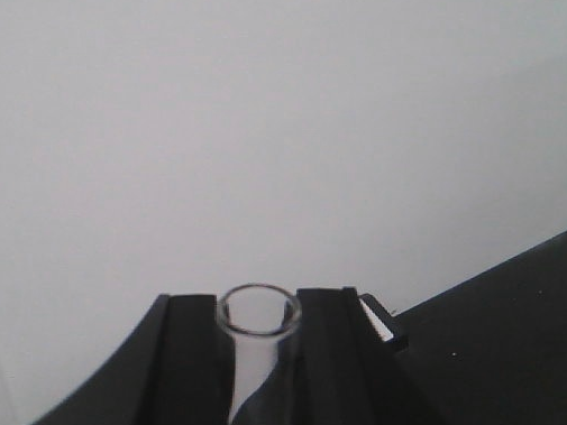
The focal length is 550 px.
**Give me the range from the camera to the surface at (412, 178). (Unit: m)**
0.988

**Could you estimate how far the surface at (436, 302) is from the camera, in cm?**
104.4

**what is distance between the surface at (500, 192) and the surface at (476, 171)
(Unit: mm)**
86

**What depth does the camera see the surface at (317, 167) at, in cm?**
87.0

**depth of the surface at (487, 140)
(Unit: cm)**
108.4

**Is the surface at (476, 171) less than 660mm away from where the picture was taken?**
No.

